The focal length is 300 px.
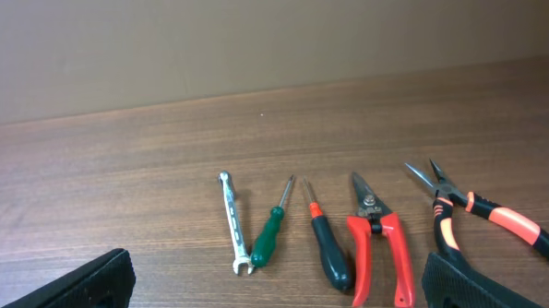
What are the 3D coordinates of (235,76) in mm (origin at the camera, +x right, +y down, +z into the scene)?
(-77, -156, 602)

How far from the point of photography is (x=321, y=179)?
37.1 cm

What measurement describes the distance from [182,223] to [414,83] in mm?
466

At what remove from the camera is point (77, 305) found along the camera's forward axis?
0.229ft

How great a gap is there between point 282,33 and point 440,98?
0.30 metres

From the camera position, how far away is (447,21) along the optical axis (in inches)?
20.76

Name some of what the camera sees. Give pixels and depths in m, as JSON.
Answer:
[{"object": "wrench", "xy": [232, 220], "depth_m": 0.315}]

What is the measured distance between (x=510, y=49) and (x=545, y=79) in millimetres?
96

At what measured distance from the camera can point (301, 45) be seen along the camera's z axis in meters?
0.56

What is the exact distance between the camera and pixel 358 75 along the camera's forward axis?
59.2 cm

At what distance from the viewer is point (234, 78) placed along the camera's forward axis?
607 millimetres

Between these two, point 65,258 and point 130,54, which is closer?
point 65,258

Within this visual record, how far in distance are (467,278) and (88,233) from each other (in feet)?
1.29

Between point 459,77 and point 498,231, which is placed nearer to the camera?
point 498,231

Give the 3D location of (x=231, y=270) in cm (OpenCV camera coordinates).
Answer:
(-4.1, 11.2, 28.5)

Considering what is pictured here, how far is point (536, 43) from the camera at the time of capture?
0.54 metres

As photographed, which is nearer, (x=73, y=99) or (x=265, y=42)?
(x=265, y=42)

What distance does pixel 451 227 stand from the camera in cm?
28.5
